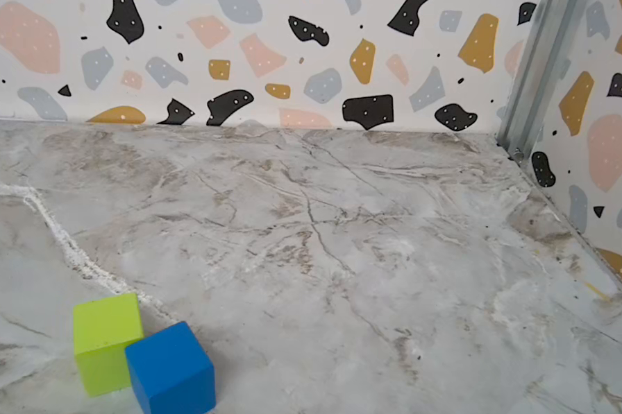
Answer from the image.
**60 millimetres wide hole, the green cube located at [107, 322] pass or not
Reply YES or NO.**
YES.

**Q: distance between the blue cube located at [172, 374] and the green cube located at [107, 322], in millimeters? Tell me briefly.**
approx 44 millimetres

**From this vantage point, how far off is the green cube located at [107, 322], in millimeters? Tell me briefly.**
219 millimetres, roughly.

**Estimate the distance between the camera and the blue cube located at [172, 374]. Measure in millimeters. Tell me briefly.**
Roughly 200 millimetres from the viewpoint.

